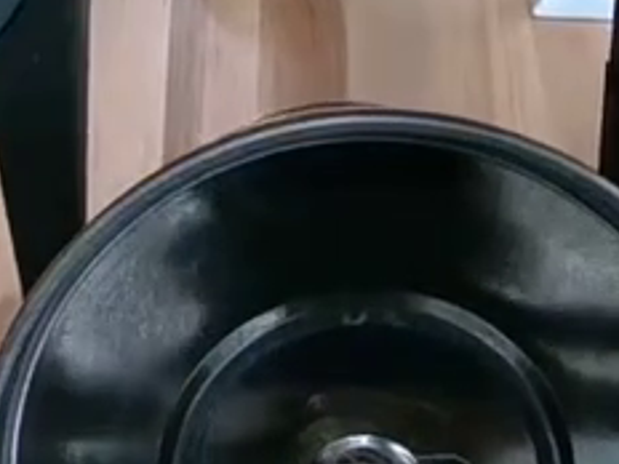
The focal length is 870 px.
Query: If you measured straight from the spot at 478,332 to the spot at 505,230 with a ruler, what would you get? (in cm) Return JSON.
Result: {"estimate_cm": 1.1}
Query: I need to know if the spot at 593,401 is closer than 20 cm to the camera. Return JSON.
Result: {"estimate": true}
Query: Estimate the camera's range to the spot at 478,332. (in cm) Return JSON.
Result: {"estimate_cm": 8.7}
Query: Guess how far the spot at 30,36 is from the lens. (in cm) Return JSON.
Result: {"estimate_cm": 9.6}
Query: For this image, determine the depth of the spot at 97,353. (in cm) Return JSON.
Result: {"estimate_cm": 8.2}
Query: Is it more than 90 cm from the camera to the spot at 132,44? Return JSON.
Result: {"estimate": false}
